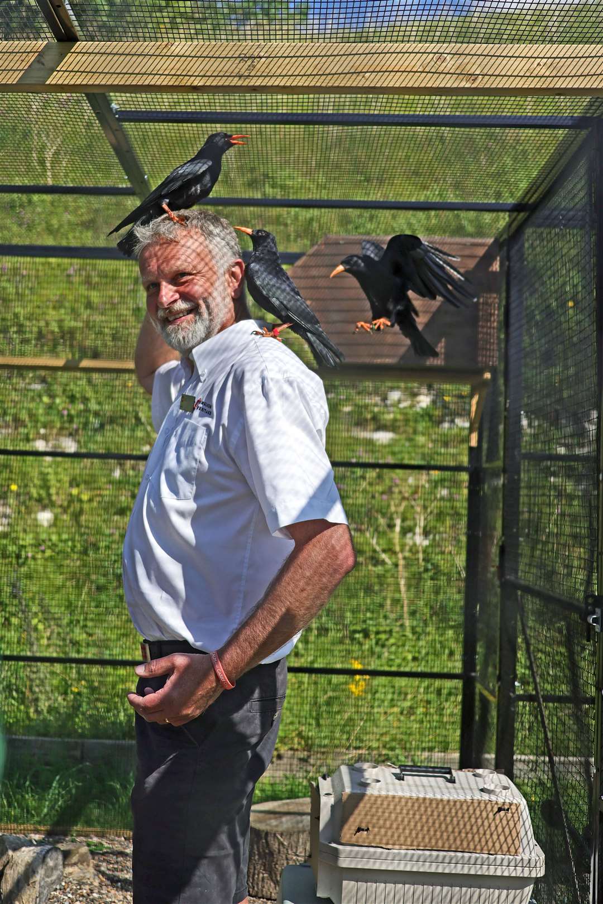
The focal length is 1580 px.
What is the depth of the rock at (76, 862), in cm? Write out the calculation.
Edges: (76, 842), (76, 881)
Real size ~ 14.1 cm
Apparent size = 881 - 842 = 39 px
Distance from the camera = focal length * real size / apparent size = 1580 * 14.1 / 39 = 571.2 cm
